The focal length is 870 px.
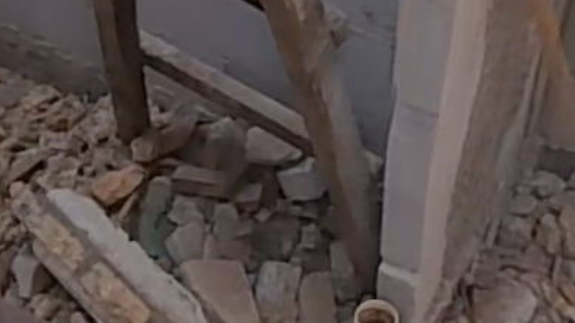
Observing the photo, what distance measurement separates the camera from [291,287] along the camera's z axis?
1.74 metres

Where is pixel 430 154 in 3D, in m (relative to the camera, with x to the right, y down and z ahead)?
(0.204, -0.009, 1.252)

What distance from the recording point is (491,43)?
1.30 meters

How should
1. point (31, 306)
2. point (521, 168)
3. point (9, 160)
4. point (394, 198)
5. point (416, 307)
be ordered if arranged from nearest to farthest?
1. point (394, 198)
2. point (416, 307)
3. point (31, 306)
4. point (521, 168)
5. point (9, 160)

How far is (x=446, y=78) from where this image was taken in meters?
1.16

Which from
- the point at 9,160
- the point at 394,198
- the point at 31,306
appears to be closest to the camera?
the point at 394,198

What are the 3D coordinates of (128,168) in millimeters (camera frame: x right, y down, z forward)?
(-343, 14, 1877)

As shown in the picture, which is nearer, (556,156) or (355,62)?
(355,62)

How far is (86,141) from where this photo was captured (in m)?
2.03

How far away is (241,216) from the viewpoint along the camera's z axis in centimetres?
182.2

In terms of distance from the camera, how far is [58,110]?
7.375 ft

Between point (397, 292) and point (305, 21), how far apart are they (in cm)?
54.5

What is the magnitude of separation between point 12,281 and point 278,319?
0.55m

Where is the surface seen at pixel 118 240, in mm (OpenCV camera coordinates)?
(-320, 149, 1642)

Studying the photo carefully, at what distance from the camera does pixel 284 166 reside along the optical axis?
1.86 metres

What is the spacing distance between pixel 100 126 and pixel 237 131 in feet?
1.14

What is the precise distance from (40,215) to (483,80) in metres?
0.88

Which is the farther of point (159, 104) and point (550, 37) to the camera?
point (159, 104)

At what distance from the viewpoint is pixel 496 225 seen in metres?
1.85

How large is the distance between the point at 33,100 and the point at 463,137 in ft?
4.44

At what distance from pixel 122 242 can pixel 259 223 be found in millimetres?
289

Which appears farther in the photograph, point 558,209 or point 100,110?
point 100,110

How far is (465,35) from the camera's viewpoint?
45.72 inches
